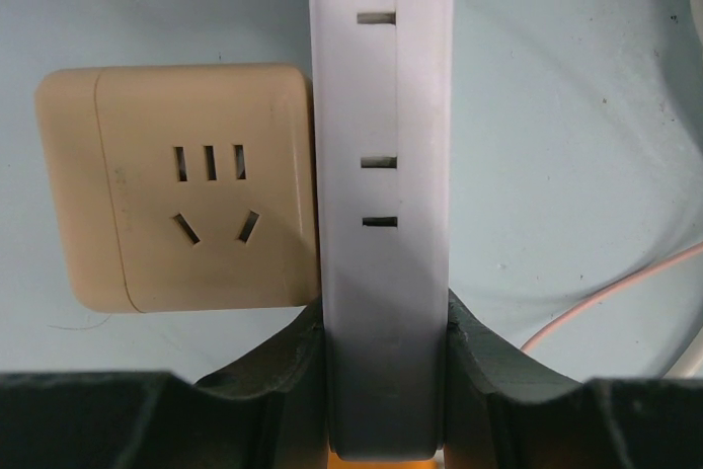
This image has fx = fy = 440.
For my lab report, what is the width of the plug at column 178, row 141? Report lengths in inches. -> 2.2
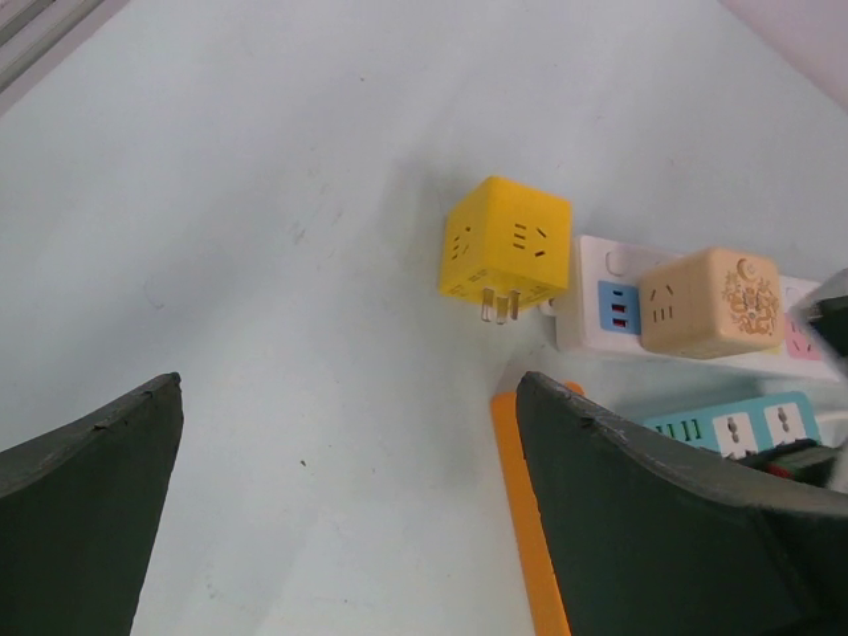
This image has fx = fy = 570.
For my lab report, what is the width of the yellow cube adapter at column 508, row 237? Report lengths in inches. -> 3.0
